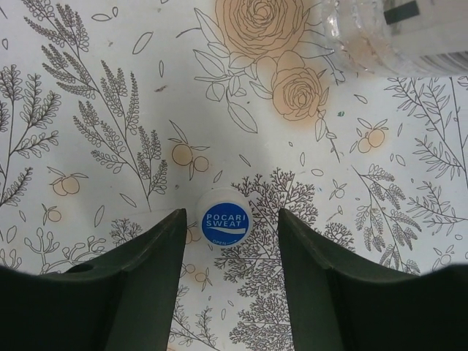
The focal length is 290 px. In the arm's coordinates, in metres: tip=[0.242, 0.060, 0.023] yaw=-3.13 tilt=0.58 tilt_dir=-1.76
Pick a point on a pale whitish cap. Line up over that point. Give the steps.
Pale whitish cap: pixel (224, 219)
Spot straight below the gripper: (231, 215)
Gap right in the image: about -0.004 m
Gap up in the image: about -0.001 m
Image right, in the arm's axes = (cos(yaw), sin(yaw)) = (cos(-3.13), sin(-3.13)) = (-1.000, -0.012)
Image up, in the arm's axes = (-sin(yaw), cos(yaw)) = (0.012, -1.000)
Move = gap right * image right + gap up * image up = -0.004 * (-1.000, -0.012) + (-0.001) * (0.012, -1.000) = (0.004, 0.001) m
Target = tip + move = (0.242, 0.060) + (0.004, 0.001) = (0.246, 0.061) m
Distance to move = sqrt(0.004^2 + 0.001^2) = 0.004 m
Lined up before moving (within 0.02 m)? 0.004 < 0.02, so yes
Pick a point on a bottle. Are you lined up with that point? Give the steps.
Bottle: pixel (389, 38)
Spot straight below the gripper: (231, 215)
Gap right in the image: about 0.048 m
Gap up in the image: about 0.079 m
Image right, in the arm's axes = (cos(yaw), sin(yaw)) = (cos(-3.13), sin(-3.13)) = (-1.000, -0.012)
Image up, in the arm's axes = (-sin(yaw), cos(yaw)) = (0.012, -1.000)
Move = gap right * image right + gap up * image up = 0.048 * (-1.000, -0.012) + 0.079 * (0.012, -1.000) = (-0.047, -0.080) m
Target = tip + move = (0.242, 0.060) + (-0.047, -0.080) = (0.195, -0.020) m
Distance to move = sqrt((-0.047)^2 + (-0.080)^2) = 0.093 m
Lined up (within 0.02 m)? 0.093 >= 0.02, so no
